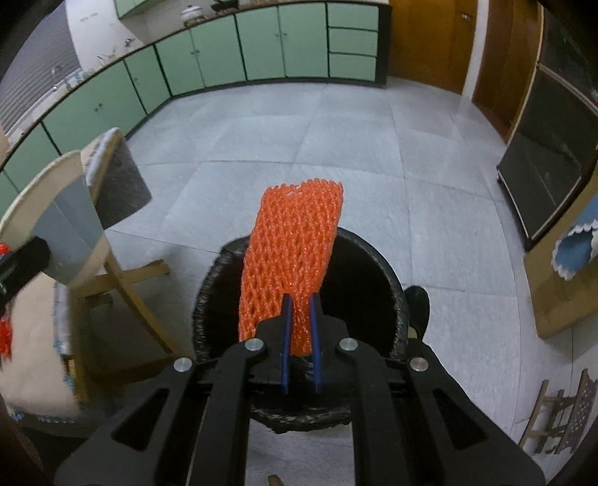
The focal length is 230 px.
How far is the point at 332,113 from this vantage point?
120.2cm

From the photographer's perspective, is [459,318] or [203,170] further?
[203,170]

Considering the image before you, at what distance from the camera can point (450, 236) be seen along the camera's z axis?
0.71 m

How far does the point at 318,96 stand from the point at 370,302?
1503mm

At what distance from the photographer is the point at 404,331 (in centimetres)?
29.0

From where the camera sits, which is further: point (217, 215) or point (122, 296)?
point (217, 215)

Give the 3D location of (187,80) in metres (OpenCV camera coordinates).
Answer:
(-1.112, -1.603, 1.614)

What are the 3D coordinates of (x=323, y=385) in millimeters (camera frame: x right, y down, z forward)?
(7, 45, 63)

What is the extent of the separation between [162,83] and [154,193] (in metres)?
1.65

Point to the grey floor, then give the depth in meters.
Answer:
(336, 142), 1.026 meters

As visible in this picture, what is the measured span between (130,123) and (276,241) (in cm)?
222.7

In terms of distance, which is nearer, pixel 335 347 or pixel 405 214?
pixel 335 347

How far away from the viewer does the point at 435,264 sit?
2.154 feet

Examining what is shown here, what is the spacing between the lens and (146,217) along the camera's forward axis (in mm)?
878

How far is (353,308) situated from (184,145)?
51.55 inches

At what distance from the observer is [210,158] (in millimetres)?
1048

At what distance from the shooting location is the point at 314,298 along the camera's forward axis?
0.11 m

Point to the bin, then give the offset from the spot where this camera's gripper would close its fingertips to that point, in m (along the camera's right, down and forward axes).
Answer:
(359,292), offset (0.108, 0.053, 0.285)

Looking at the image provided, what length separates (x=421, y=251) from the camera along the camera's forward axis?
27.00 inches

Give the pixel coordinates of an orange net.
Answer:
(295, 262)
